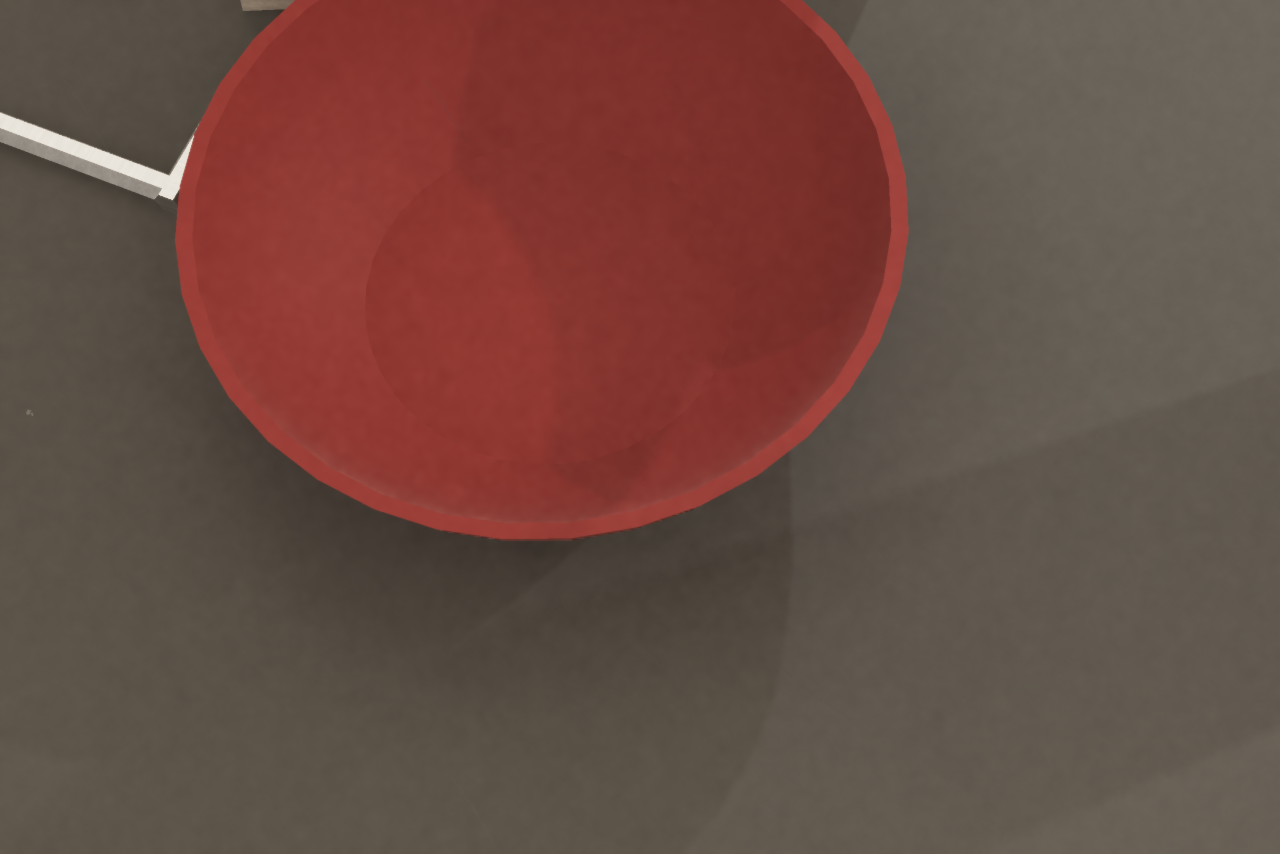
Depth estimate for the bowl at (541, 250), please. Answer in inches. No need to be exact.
Looking through the camera, the bowl at (541, 250) is about 22 in away.
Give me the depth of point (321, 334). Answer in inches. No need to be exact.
The camera is separated from point (321, 334) by 22 in.
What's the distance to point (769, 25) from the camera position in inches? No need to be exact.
The image puts point (769, 25) at a depth of 22 in.
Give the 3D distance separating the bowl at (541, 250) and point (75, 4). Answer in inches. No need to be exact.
The estimated distance from point (75, 4) to the bowl at (541, 250) is 4 in.
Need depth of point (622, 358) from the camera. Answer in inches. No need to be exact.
The distance between the lens and point (622, 358) is 22 in.
